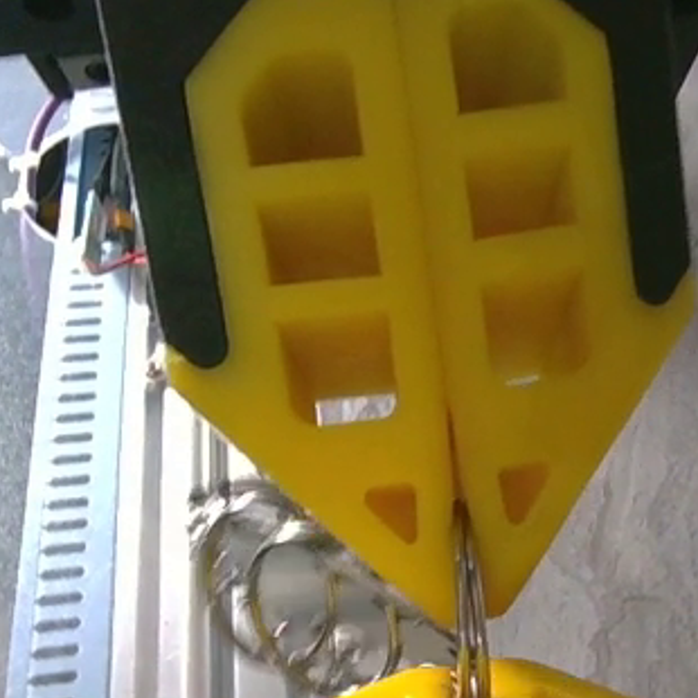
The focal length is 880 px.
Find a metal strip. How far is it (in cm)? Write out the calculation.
Position in the image: (57, 696)
Opposite edges: (20, 573), (111, 583)
Size in the image = √((111 − 20)² + (583 − 573)²) = 92 px
Real size ≈ 3.9 cm
Depth = focal length × real size ÷ size in the image = 880 × 3.9 ÷ 92 = 37.3 cm
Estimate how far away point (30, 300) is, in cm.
44.4
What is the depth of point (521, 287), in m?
0.086
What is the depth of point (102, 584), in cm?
37.2
